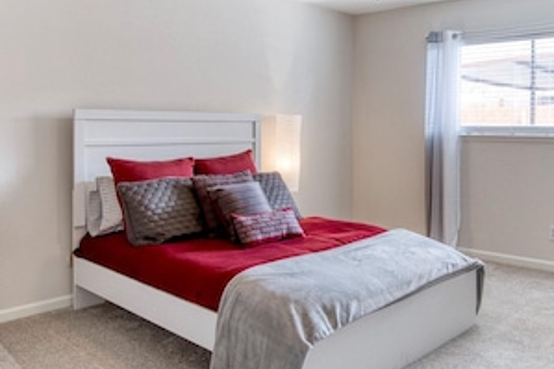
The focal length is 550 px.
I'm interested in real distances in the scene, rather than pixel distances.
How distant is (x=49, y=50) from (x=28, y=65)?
6.4 inches

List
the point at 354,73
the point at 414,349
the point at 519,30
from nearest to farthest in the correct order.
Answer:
the point at 414,349 < the point at 519,30 < the point at 354,73

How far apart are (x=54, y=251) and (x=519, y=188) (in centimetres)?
371

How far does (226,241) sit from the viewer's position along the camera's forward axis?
336cm

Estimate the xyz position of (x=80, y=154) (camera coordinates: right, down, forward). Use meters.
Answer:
(-1.29, -0.21, 3.77)

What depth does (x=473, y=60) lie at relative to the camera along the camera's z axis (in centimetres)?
491

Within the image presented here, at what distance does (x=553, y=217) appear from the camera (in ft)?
14.7

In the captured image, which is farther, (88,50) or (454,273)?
(88,50)

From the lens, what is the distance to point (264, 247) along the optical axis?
3.16m

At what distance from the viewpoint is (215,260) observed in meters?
2.90

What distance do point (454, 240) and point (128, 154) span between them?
2985mm

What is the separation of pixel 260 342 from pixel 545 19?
372 cm

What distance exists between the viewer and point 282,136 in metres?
4.74

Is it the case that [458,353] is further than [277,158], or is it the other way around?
[277,158]

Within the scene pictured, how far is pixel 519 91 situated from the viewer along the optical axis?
4.64 meters

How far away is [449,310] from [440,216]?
2.08m

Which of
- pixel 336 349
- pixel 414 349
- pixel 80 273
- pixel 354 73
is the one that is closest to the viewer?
pixel 336 349

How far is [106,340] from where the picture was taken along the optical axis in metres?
3.31

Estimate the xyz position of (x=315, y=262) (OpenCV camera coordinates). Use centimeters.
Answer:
(20, 38, 275)

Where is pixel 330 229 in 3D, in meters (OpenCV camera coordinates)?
(0.37, 0.28, 3.63)

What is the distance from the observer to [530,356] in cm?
294

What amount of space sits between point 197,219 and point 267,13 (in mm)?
2271
